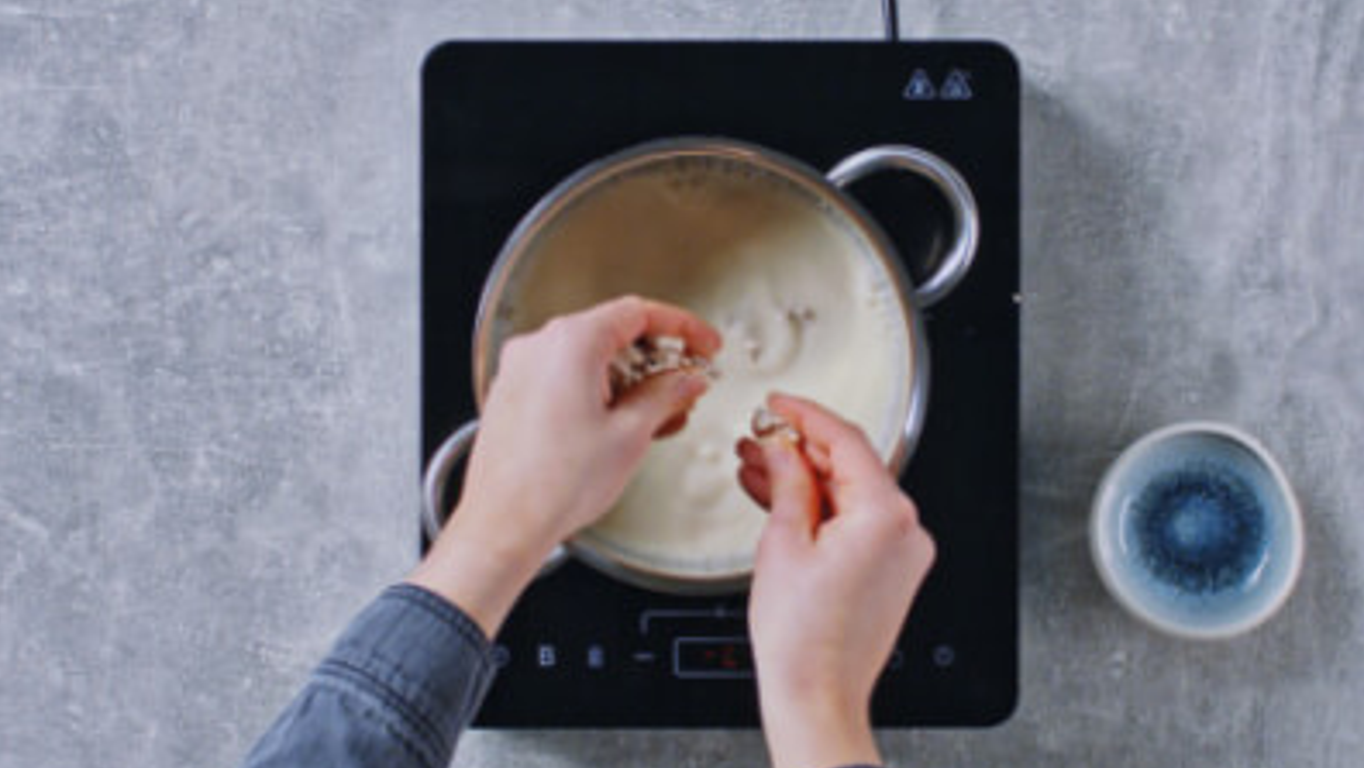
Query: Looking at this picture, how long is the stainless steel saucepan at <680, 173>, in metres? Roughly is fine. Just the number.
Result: 0.3
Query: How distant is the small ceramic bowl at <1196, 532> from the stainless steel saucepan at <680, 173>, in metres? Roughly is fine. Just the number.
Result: 0.3
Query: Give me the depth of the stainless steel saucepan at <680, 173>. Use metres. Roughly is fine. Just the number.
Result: 1.2
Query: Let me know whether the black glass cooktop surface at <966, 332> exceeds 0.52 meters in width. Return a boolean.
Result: False
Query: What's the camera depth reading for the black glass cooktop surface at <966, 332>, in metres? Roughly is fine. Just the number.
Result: 1.2
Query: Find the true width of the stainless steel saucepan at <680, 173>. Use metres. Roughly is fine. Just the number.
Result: 0.2
